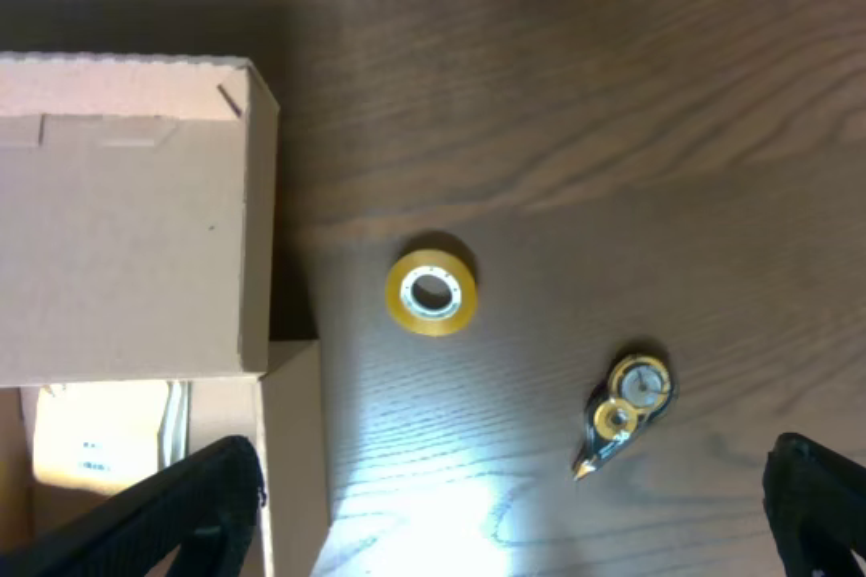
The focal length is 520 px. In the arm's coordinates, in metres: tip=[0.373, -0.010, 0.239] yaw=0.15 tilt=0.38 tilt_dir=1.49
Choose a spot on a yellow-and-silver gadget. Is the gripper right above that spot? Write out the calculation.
Yellow-and-silver gadget: pixel (618, 407)
Where the gripper would land: (476, 316)
Error right in the picture ~ 0.093 m
Error up in the picture ~ -0.061 m
Picture right, in the arm's axes = (cos(yaw), sin(yaw)) = (cos(0.15), sin(0.15)) = (0.989, 0.149)
Picture up, in the arm's axes = (-sin(yaw), cos(yaw)) = (-0.149, 0.989)
Move = error right * picture right + error up * picture up = 0.093 * (0.989, 0.149) + (-0.061) * (-0.149, 0.989) = (0.101, -0.046) m
Target = tip + move = (0.373, -0.010) + (0.101, -0.046) = (0.474, -0.056) m
Distance to move = sqrt(0.101**2 + (-0.046)**2) = 0.111 m
Lined up (within 0.02 m)? 0.111 >= 0.02, so no
